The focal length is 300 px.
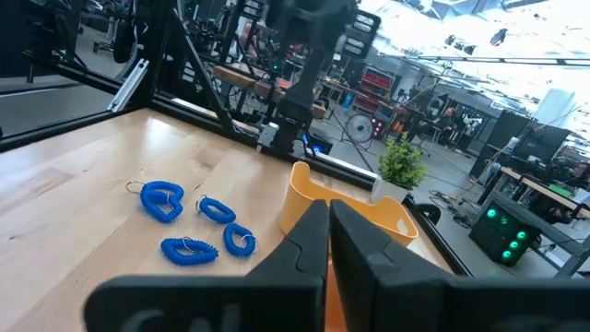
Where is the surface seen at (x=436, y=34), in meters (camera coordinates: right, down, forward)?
(2.120, -1.978, 4.447)

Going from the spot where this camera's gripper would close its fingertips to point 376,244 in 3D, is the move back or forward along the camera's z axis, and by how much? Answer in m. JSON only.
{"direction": "back", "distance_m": 0.038}

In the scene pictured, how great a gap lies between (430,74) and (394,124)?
2.939 feet

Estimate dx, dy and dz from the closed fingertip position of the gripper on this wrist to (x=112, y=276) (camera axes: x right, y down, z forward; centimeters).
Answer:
(-18.3, 8.5, 17.2)

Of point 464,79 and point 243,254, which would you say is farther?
point 464,79

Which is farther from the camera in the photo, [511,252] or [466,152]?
[466,152]

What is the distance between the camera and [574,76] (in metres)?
3.945

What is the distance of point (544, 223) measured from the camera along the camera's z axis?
8.894 feet

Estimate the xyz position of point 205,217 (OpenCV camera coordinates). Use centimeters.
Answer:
(-12.7, 7.1, 42.5)

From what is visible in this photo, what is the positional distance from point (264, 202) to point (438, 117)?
469.6 cm

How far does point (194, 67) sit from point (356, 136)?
3.457m

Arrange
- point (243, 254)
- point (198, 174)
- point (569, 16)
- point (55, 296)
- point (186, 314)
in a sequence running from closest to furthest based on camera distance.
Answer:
point (186, 314), point (55, 296), point (243, 254), point (198, 174), point (569, 16)

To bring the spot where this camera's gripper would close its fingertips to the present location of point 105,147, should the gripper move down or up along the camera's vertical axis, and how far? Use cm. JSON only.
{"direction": "up", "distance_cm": 5.2}

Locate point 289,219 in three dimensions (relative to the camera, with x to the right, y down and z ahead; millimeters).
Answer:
(-7, 79, 445)

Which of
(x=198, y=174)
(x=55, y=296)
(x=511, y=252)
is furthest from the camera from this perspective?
(x=511, y=252)

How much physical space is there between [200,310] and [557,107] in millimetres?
5385

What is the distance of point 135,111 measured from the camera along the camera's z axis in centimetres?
72.5

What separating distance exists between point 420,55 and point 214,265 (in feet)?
16.359

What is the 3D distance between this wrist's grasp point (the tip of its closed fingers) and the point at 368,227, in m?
0.029

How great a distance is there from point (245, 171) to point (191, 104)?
36.9cm

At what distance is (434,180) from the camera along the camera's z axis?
430.6 cm

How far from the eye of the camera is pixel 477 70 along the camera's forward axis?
4.412 metres

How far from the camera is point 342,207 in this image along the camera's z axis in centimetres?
9.7

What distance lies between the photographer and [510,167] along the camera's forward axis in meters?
3.086

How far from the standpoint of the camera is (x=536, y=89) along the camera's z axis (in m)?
4.180

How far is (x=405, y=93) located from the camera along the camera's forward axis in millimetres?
4572

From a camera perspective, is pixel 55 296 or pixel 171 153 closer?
pixel 55 296
